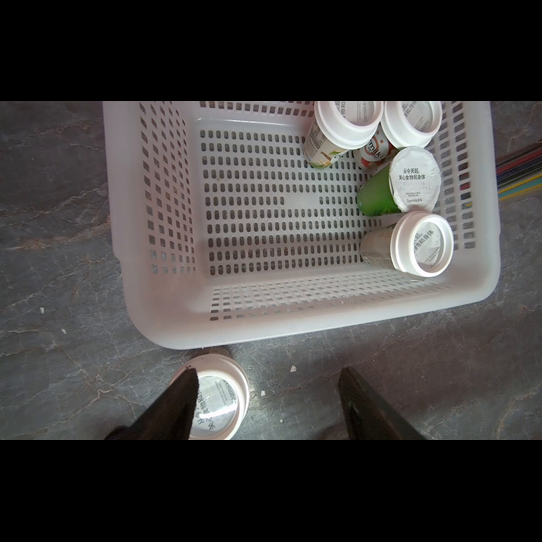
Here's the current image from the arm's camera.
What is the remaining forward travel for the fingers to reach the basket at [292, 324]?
5.2 cm

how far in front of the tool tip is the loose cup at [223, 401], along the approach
4.0 cm

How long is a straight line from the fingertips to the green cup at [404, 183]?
24.2 cm

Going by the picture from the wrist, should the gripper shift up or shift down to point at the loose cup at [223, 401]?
Down

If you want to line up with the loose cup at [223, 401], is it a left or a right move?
Left

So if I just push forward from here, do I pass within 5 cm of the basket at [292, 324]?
Yep

